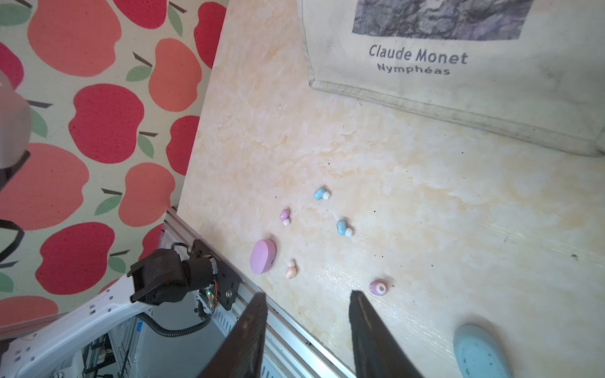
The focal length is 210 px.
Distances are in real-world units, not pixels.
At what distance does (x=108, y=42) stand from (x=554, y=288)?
0.87m

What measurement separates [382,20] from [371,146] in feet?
0.47

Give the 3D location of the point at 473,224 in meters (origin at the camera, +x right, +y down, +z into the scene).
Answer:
(0.189, 0.036, 0.235)

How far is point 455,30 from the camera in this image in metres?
0.20

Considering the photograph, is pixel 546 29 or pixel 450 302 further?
pixel 450 302

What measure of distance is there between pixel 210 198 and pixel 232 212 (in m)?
0.10

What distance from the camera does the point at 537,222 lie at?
0.676ft

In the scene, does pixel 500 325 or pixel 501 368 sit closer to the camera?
pixel 501 368

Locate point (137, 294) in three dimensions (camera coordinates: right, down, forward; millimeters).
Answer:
(-279, 165, 370)

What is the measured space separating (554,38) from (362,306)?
251 mm

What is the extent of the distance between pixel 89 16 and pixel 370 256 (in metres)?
0.75

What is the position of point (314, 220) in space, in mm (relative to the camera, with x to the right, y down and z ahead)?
(20, 48, 361)

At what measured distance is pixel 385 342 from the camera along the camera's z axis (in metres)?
0.07

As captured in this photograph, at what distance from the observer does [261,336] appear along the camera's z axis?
92mm

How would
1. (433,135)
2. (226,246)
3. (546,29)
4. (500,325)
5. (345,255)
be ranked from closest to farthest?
(546,29) → (500,325) → (433,135) → (345,255) → (226,246)

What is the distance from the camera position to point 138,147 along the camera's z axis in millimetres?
609

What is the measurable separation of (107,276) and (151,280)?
1.333 ft

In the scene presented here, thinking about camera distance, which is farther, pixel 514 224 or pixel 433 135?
pixel 433 135

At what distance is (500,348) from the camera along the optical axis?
0.681ft

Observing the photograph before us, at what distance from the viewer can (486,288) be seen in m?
0.22

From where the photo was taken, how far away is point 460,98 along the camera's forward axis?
0.25 m

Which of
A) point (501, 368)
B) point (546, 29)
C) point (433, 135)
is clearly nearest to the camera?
point (546, 29)

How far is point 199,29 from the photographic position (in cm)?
64.7
